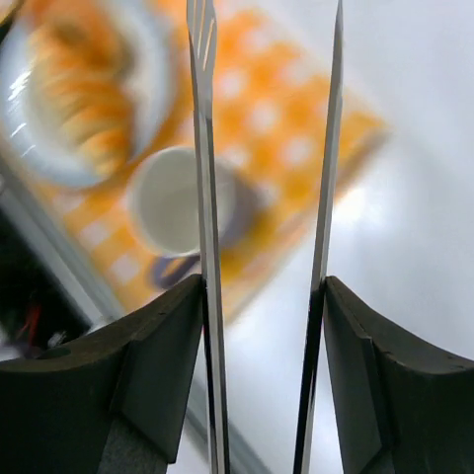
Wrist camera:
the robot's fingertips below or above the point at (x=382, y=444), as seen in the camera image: above
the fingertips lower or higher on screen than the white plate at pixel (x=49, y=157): lower
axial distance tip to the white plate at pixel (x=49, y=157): 0.23 metres
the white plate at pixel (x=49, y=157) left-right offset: 0.23 metres to the left
